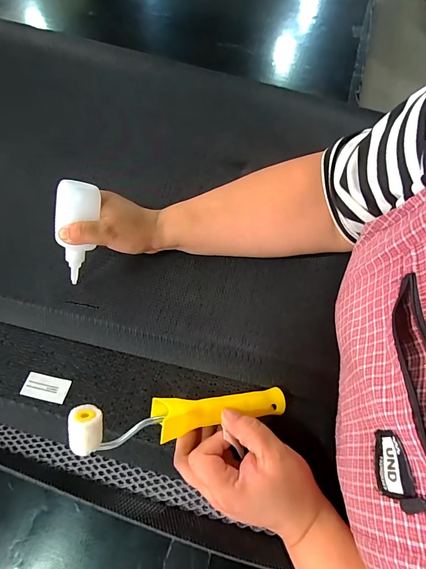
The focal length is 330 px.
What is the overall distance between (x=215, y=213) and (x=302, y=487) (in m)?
0.27

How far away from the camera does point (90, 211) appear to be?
14.57 inches

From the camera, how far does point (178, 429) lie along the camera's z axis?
28.9 centimetres

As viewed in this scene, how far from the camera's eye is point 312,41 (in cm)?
73.6

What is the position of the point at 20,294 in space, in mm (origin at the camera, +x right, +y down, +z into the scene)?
(-243, 13, 420)

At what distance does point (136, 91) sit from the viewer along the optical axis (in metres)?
0.51

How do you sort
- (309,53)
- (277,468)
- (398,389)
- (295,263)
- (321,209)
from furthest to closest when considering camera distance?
(309,53) → (295,263) → (321,209) → (277,468) → (398,389)

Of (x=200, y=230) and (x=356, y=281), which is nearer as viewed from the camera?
(x=356, y=281)

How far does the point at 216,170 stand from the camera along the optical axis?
49.6 cm

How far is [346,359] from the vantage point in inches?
10.79

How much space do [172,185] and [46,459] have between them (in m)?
0.38

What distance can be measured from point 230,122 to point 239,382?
1.268ft

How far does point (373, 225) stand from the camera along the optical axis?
0.920ft

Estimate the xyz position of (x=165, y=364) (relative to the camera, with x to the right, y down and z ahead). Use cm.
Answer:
(-5.4, 9.1, 38.1)

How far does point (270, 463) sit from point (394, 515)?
0.325 ft

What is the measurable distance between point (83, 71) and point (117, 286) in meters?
0.35

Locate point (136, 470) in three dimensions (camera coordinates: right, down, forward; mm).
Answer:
(-77, 188, 337)

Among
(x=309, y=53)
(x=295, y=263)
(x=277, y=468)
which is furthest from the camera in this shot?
(x=309, y=53)

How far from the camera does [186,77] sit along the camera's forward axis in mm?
519

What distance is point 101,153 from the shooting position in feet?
1.64

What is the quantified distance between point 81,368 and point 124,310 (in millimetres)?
81

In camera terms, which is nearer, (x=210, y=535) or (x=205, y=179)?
(x=210, y=535)

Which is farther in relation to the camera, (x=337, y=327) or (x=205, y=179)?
(x=205, y=179)
